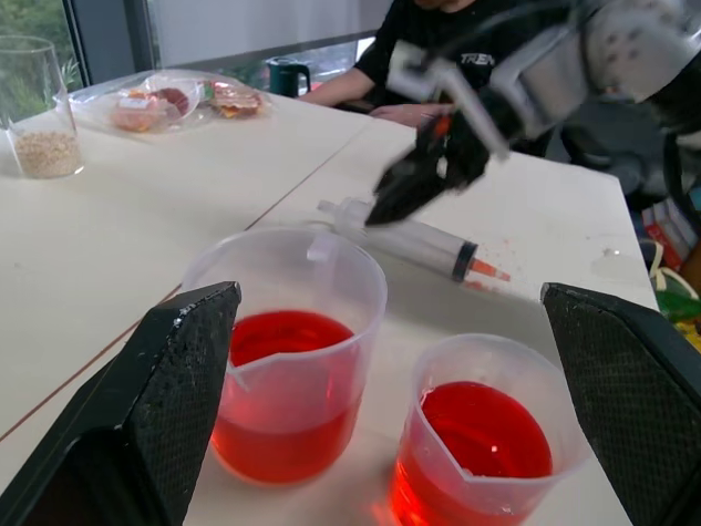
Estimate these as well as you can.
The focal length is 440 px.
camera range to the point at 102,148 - 51.6 cm
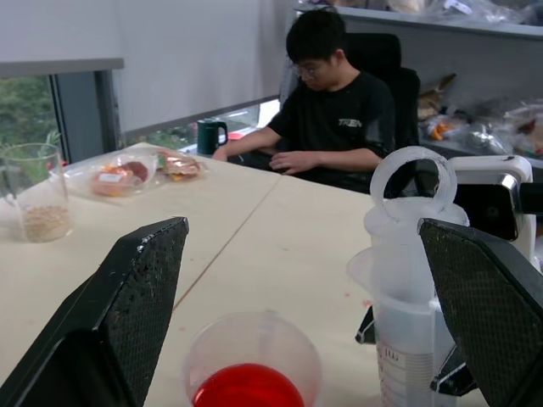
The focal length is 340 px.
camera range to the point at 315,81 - 103.4 cm
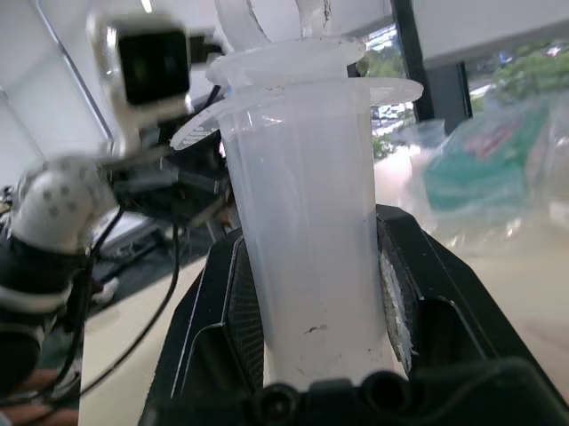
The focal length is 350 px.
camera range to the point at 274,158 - 7.4 cm
